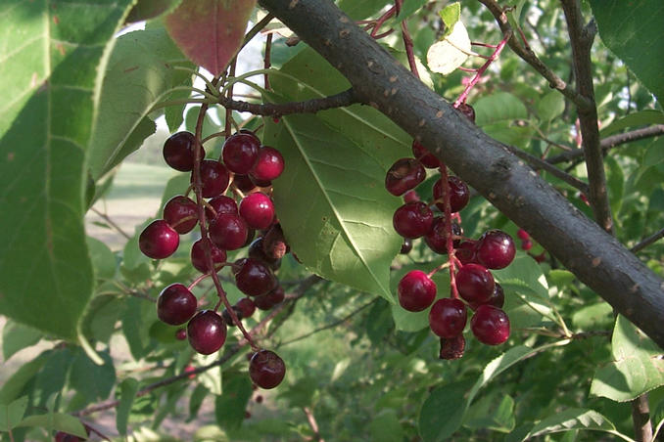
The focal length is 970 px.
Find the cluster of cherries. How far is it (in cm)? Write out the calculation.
Pixel: (220, 240)
Opposite edges: (224, 142), (258, 384)
Size in the image = √((258 - 224)² + (384 - 142)²) = 244 px
Actual size ≈ 5.6 cm
Depth = focal length · actual size / size in the image = 970 · 5.6 / 244 = 22.3 cm
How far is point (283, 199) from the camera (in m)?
0.226
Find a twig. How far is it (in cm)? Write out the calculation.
Pixel: (292, 106)
Opposite edges: (221, 105), (357, 101)
Size in the image = √((357 - 221)² + (105 - 101)²) = 136 px
Actual size ≈ 2.9 cm
Depth = focal length · actual size / size in the image = 970 · 2.9 / 136 = 20.7 cm
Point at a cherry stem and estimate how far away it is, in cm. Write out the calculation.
Pixel: (204, 222)
Opposite edges: (212, 81), (255, 349)
Size in the image = √((255 - 212)² + (349 - 81)²) = 271 px
Actual size ≈ 5.9 cm
Depth = focal length · actual size / size in the image = 970 · 5.9 / 271 = 21.1 cm
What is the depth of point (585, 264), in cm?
17.5
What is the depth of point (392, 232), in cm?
22.5
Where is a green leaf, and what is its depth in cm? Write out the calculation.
Pixel: (334, 204)
Opposite edges: (291, 116), (389, 300)
Size in the image = √((389 - 291)² + (300 - 116)²) = 208 px
Actual size ≈ 4.8 cm
Depth = focal length · actual size / size in the image = 970 · 4.8 / 208 = 22.4 cm
